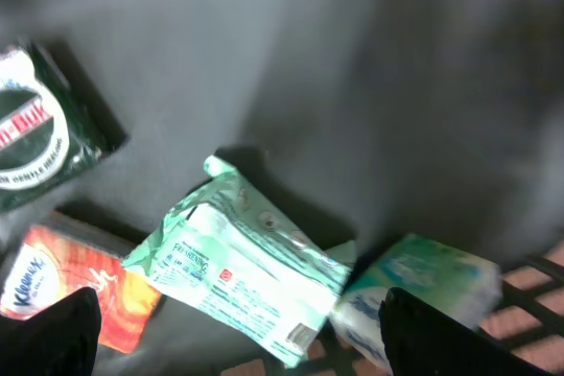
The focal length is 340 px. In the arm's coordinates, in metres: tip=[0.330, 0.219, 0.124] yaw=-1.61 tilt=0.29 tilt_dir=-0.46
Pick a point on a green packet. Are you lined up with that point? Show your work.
Green packet: pixel (227, 257)
Going straight down, the gripper lands at: (218, 232)
Gap right in the image ≈ 0.004 m
Gap up in the image ≈ -0.012 m
Image right, in the arm's axes = (cos(yaw), sin(yaw)) = (cos(-1.61), sin(-1.61)) = (-0.039, -0.999)
Image up, in the arm's axes = (-sin(yaw), cos(yaw)) = (0.999, -0.039)
Move = gap right · image right + gap up · image up = 0.004 · (-0.039, -0.999) + (-0.012) · (0.999, -0.039) = (-0.012, -0.004) m
New position = tip + move = (0.330, 0.219) + (-0.012, -0.004) = (0.318, 0.215) m
Length of the move = √((-0.012)² + (-0.004)²) = 0.013 m
Lined up (within 0.02 m)? 0.013 < 0.02, so yes
